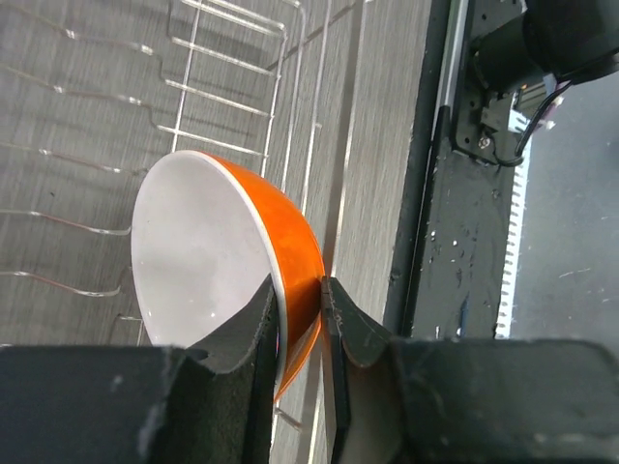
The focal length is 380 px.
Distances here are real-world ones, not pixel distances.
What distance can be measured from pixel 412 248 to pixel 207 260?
9.40 inches

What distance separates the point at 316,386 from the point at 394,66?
0.964 ft

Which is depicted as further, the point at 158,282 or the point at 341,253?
the point at 341,253

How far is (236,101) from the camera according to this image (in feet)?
0.949

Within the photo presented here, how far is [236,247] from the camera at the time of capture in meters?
0.182

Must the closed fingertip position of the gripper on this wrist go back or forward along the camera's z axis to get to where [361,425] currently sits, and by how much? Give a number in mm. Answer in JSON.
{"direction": "back", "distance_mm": 93}

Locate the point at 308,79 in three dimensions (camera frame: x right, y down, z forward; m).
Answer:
(-0.002, -0.129, 0.317)

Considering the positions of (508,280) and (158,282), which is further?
(508,280)

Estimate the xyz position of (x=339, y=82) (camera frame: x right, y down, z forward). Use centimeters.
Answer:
(2.6, -13.2, 33.0)

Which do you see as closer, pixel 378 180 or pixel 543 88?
pixel 378 180

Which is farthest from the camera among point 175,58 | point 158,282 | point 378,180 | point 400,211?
point 400,211

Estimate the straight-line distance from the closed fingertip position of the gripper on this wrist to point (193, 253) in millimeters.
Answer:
72

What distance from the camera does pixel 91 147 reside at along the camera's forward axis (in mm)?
246

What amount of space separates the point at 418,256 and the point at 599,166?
0.315m

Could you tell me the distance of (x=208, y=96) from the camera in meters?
0.277

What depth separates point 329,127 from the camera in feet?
1.058

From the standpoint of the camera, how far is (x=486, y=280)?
1.258 feet

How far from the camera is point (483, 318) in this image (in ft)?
1.242

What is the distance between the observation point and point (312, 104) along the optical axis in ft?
1.038

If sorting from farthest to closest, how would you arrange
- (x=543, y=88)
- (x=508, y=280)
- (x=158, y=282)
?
(x=543, y=88) > (x=508, y=280) > (x=158, y=282)

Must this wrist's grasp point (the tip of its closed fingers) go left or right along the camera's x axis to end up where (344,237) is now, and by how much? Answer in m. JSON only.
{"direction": "right", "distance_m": 0.032}

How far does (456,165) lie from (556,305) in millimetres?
211

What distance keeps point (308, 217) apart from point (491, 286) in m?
0.213

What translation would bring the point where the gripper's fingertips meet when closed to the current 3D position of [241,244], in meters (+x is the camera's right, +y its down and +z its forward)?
(-0.029, -0.014, 0.029)

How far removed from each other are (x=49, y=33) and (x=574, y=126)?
547mm

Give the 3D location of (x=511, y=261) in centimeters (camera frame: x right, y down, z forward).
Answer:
(21.4, 2.9, 40.3)

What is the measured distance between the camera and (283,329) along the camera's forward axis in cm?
12.0
